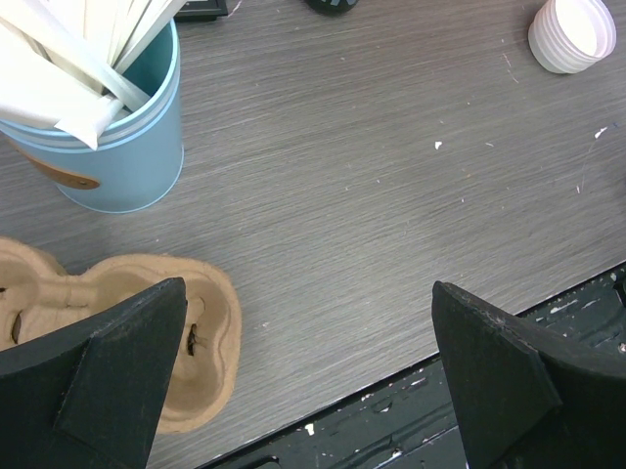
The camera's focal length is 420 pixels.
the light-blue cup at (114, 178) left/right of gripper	left
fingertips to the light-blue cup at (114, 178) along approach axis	11.3 cm
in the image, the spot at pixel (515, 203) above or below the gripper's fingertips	above
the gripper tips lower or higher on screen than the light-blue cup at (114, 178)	lower
